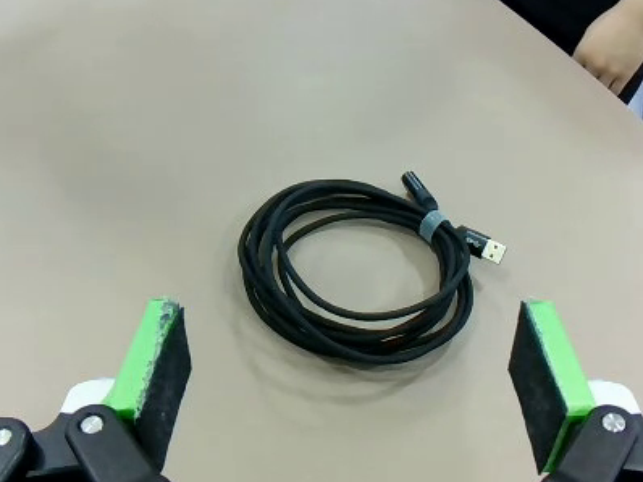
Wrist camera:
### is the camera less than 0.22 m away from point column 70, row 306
Nope.

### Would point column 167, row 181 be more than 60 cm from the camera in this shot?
Nope.

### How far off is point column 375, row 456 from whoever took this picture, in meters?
About 0.28 m.

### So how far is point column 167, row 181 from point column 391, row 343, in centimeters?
About 18 cm.

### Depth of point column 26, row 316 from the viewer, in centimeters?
About 30 cm.

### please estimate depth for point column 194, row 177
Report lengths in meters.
About 0.38 m.

